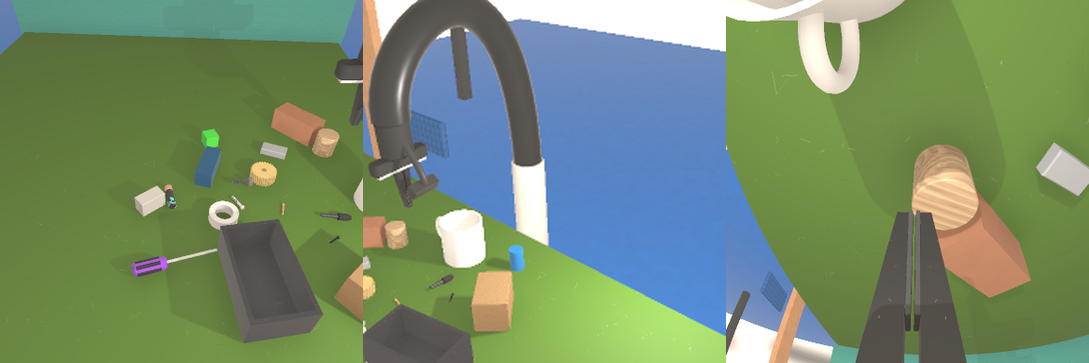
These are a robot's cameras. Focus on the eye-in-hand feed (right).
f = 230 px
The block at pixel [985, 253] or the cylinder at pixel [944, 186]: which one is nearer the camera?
The cylinder.
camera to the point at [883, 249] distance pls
24.8 centimeters.
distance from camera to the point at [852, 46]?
11.0 centimeters.
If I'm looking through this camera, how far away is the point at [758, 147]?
18.1 centimeters.
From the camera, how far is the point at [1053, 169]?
15.8 centimeters.
